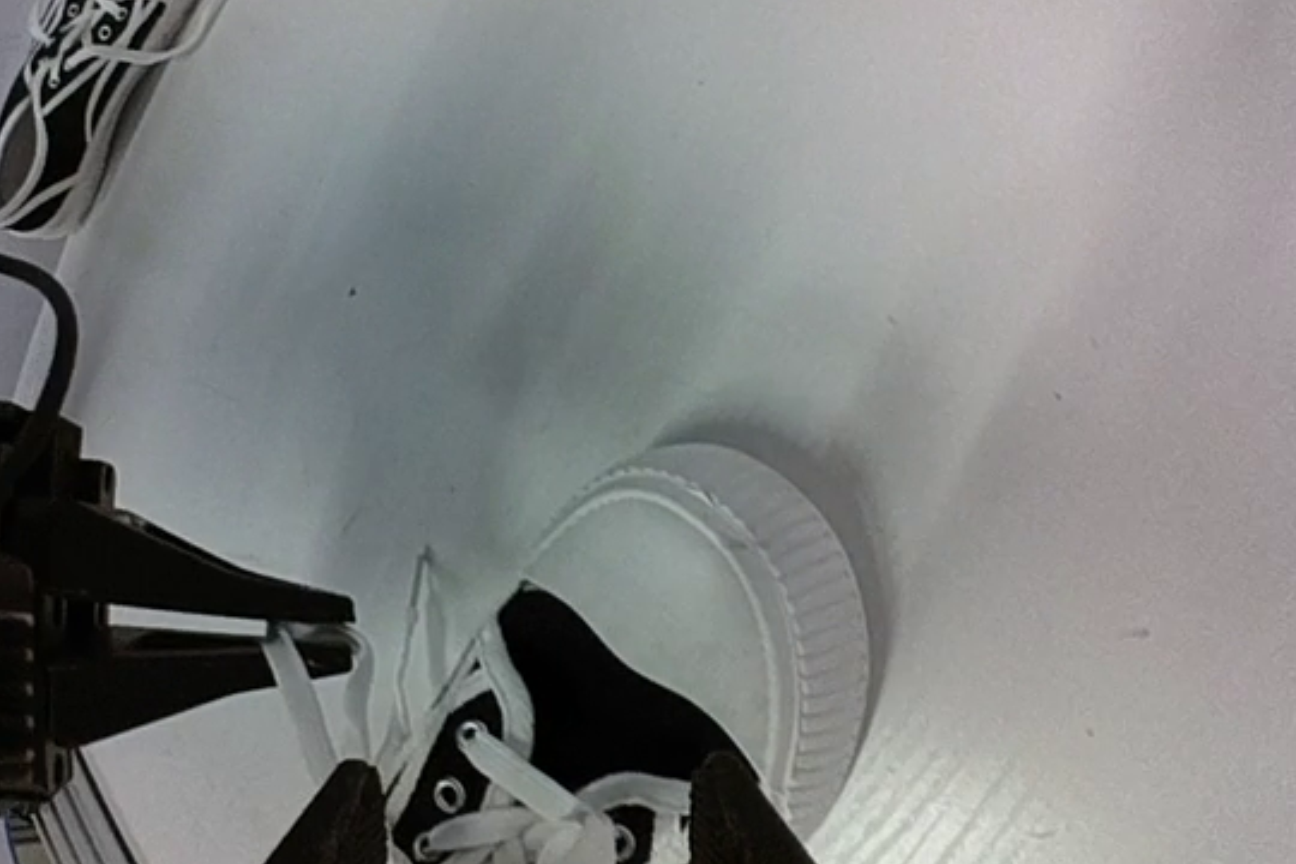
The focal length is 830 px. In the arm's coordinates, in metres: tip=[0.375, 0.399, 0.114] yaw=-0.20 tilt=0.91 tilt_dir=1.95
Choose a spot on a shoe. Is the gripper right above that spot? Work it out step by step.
Shoe: at (735, 601)
Going straight down, the gripper lands at: (771, 704)
Offset right in the image ≈ -0.006 m
Offset up in the image ≈ 0.021 m
Image right, in the arm's axes = (cos(yaw), sin(yaw)) = (cos(-0.20), sin(-0.20)) = (0.980, -0.199)
Image up, in the arm's axes = (-sin(yaw), cos(yaw)) = (0.199, 0.980)
Move = offset right × image right + offset up × image up = -0.006 × (0.980, -0.199) + 0.021 × (0.199, 0.980) = (-0.002, 0.022) m
Target = tip + move = (0.375, 0.399) + (-0.002, 0.022) = (0.373, 0.421) m
Length of the move = √((-0.002)² + 0.022²) = 0.022 m
Lined up (within 0.02 m)? 0.022 ≥ 0.02, so no
